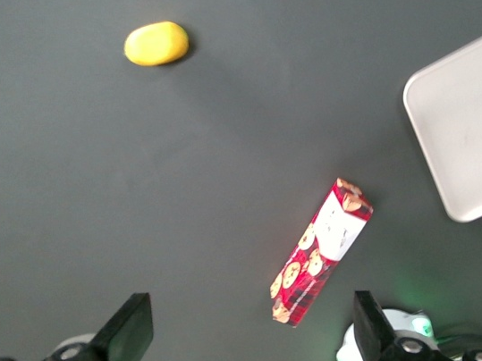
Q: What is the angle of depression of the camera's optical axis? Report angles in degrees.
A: 68
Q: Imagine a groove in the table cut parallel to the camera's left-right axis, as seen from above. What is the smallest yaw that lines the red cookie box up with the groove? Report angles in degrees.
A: 65
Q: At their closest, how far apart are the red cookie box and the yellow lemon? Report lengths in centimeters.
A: 28
